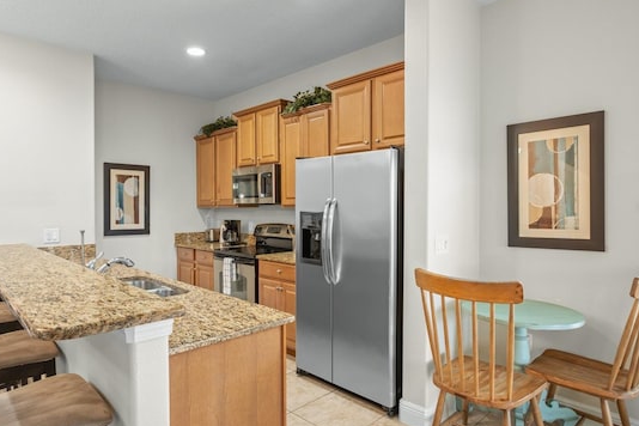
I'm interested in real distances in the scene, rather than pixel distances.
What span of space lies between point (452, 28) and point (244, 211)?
3.18m

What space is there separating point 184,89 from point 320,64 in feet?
5.99

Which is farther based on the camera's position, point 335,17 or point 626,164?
point 335,17

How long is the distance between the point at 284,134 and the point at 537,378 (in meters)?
2.89

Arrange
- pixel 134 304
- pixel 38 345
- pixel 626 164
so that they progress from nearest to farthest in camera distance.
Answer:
pixel 134 304 → pixel 38 345 → pixel 626 164

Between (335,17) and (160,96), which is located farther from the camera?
(160,96)

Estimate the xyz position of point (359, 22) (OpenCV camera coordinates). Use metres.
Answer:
(0.31, -1.51, 3.08)

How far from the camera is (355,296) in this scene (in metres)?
2.73

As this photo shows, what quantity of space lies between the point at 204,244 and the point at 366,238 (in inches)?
114

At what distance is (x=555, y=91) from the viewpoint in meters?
2.63

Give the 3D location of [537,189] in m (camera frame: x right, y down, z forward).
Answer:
(1.45, -0.16, 2.70)

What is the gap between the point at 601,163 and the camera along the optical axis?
245 cm

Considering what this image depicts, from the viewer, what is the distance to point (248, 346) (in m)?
1.44

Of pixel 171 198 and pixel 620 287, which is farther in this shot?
pixel 171 198

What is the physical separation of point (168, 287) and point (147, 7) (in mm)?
2004

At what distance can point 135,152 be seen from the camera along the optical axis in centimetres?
458

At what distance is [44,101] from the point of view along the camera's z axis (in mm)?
3261

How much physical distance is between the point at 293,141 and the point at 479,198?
1.80m

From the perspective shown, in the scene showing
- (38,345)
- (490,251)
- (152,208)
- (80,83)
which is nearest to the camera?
(38,345)

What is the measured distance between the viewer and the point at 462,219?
9.01 feet

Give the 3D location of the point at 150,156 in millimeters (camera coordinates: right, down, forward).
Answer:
(-2108, -709, 4709)

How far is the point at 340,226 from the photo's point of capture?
2.82 m

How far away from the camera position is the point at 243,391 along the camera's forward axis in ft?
4.68
